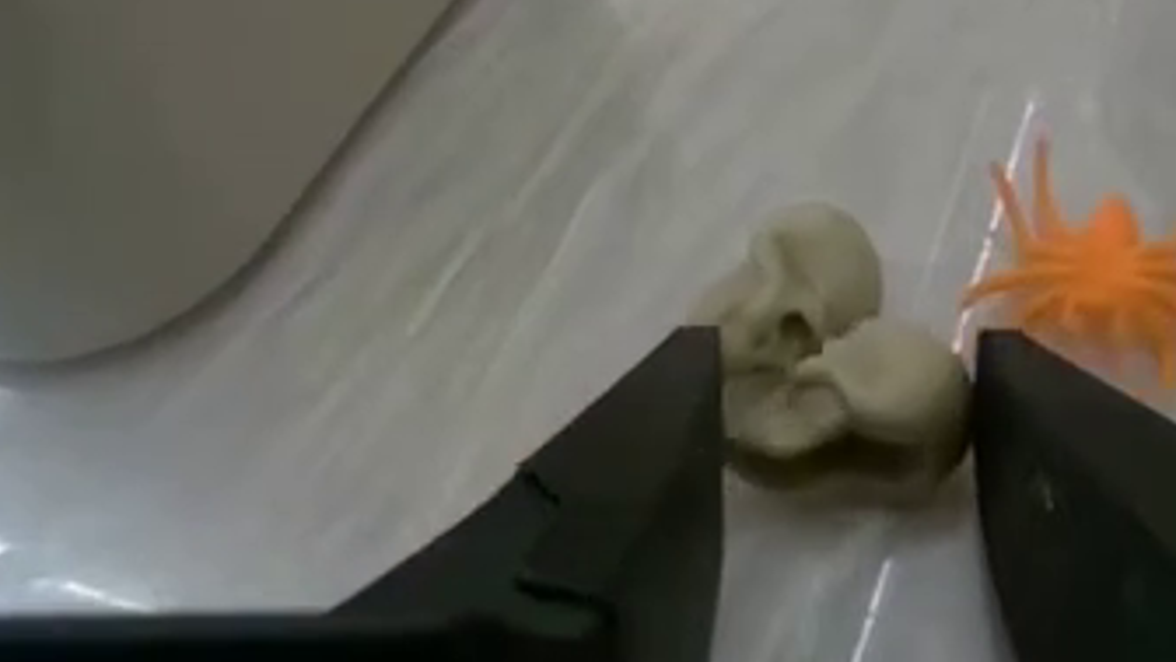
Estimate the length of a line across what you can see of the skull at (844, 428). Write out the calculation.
True size ~ 1.5 cm
Opposite edges: (840, 486), (852, 329)
Apparent size = sqrt((852 - 840)**2 + (486 - 329)**2) = 157 px
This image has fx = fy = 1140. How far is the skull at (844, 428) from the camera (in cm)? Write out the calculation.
Depth = focal length * true size / apparent size = 1140 * 1.5 / 157 = 10.9 cm
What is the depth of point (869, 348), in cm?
10.8
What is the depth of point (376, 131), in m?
0.15
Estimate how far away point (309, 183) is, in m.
0.14
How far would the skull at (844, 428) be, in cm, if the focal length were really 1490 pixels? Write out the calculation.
Depth = focal length * true size / apparent size = 1490 * 1.5 / 157 = 14.2 cm
